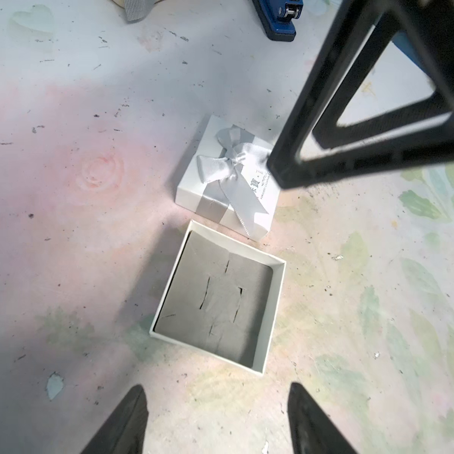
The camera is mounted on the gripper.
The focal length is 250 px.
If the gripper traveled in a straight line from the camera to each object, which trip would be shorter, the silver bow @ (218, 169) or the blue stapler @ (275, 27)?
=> The silver bow
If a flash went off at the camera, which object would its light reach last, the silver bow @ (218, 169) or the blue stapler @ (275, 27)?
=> The blue stapler
